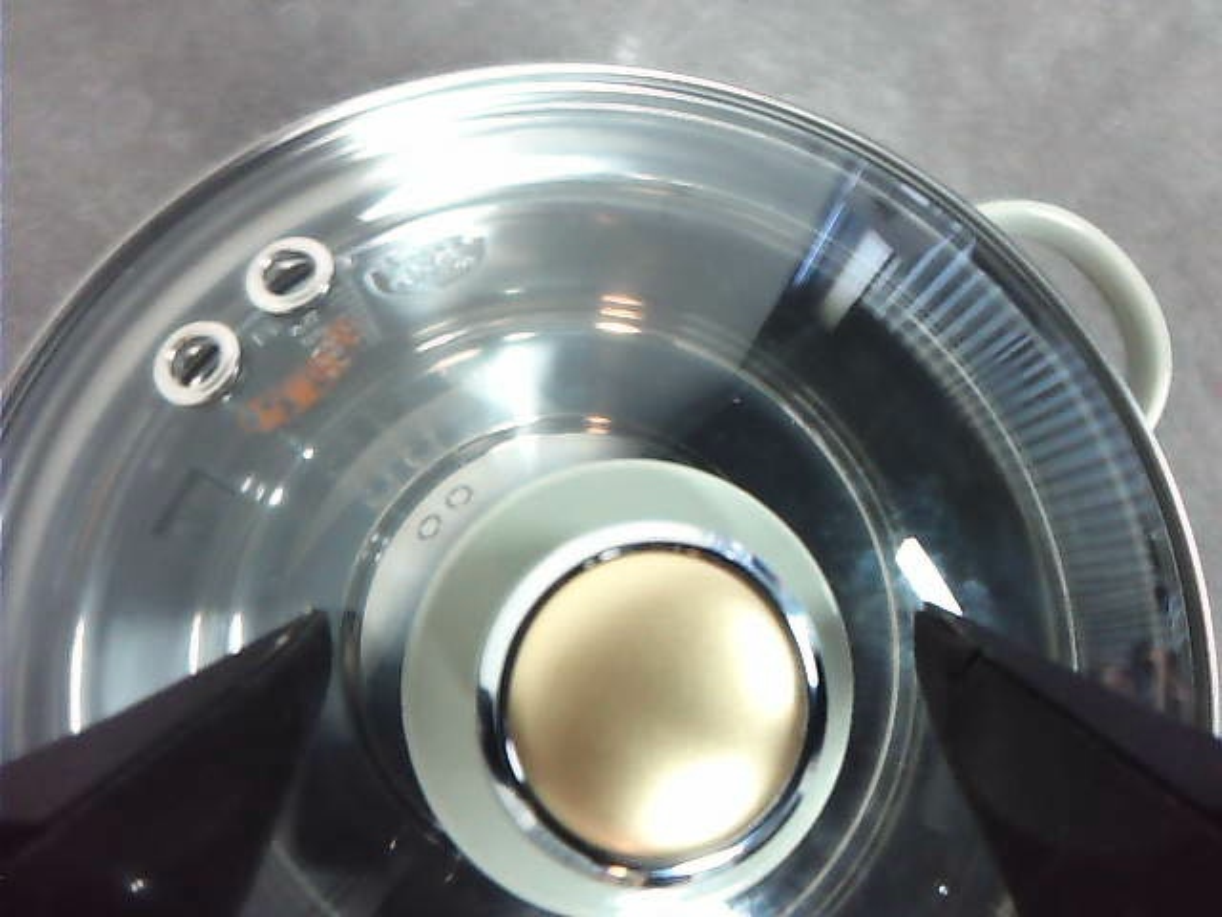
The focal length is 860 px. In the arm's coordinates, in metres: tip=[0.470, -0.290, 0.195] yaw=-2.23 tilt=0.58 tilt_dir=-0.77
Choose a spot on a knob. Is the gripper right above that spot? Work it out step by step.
Knob: at (650, 696)
Where the gripper would land: (624, 634)
Error right in the picture ≈ 0.003 m
Error up in the picture ≈ -0.008 m
Picture right, in the arm's axes = (cos(yaw), sin(yaw)) = (cos(-2.23), sin(-2.23)) = (-0.612, -0.790)
Picture up, in the arm's axes = (-sin(yaw), cos(yaw)) = (0.790, -0.612)
Move = error right × picture right + error up × picture up = 0.003 × (-0.612, -0.790) + (-0.008) × (0.790, -0.612) = (-0.008, 0.003) m
Goal = tip + move = (0.470, -0.290) + (-0.008, 0.003) = (0.462, -0.287) m
Length of the move = √((-0.008)² + 0.003²) = 0.009 m
Lined up (within 0.02 m)? 0.009 < 0.02, so yes
